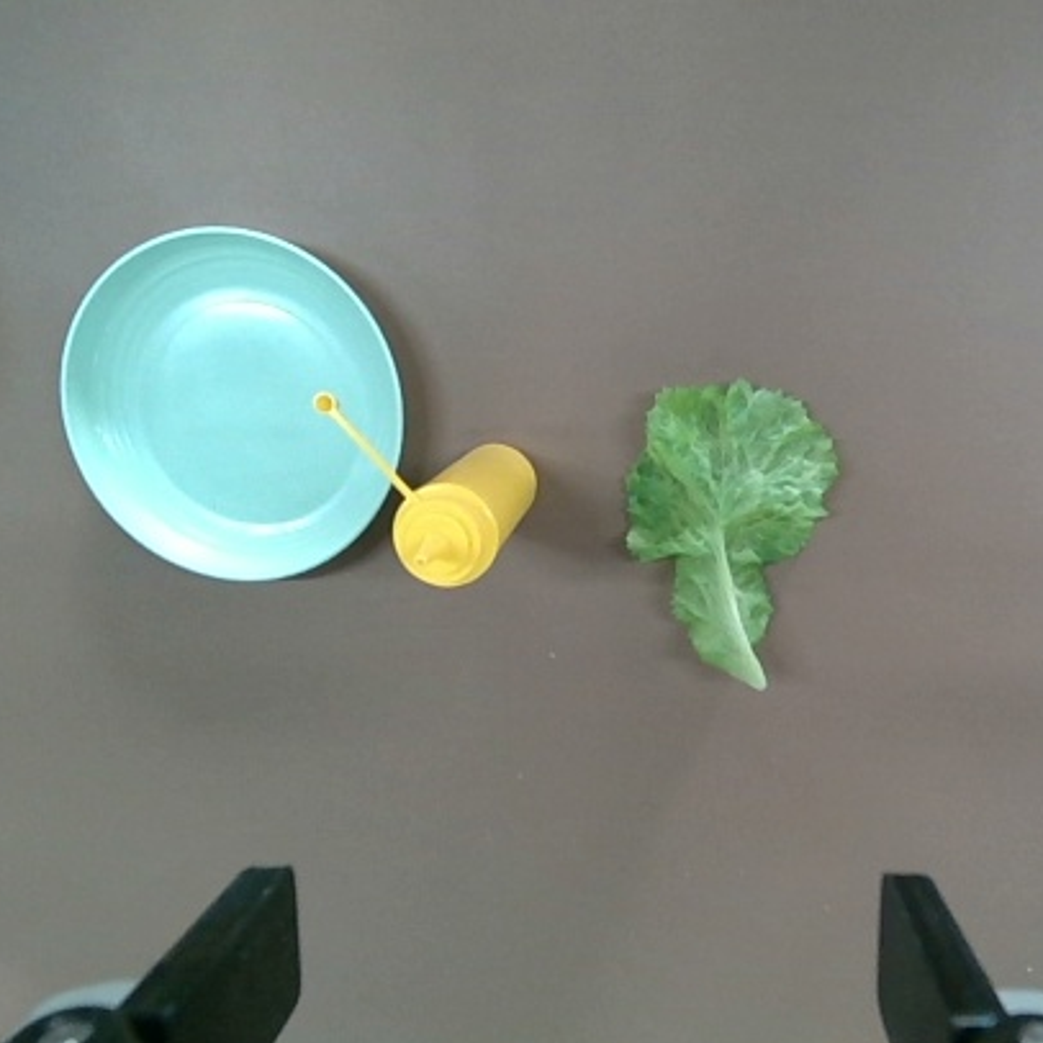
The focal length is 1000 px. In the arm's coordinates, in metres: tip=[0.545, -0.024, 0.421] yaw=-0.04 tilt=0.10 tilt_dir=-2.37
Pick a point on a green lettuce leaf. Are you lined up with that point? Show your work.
Green lettuce leaf: at (728, 481)
Going straight down, the gripper lands at: (686, 506)
Offset right in the picture ≈ 0.024 m
Offset up in the picture ≈ 0.015 m
Picture right, in the arm's axes = (cos(yaw), sin(yaw)) = (cos(-0.04), sin(-0.04)) = (0.999, -0.040)
Picture up, in the arm's axes = (-sin(yaw), cos(yaw)) = (0.040, 0.999)
Move = offset right * picture right + offset up * picture up = 0.024 * (0.999, -0.040) + 0.015 * (0.040, 0.999) = (0.025, 0.014) m
New position = tip + move = (0.545, -0.024) + (0.025, 0.014) = (0.570, -0.010) m
Length of the move = sqrt(0.025^2 + 0.014^2) = 0.029 m
Lined up (within 0.02 m)? 0.029 >= 0.02, so no
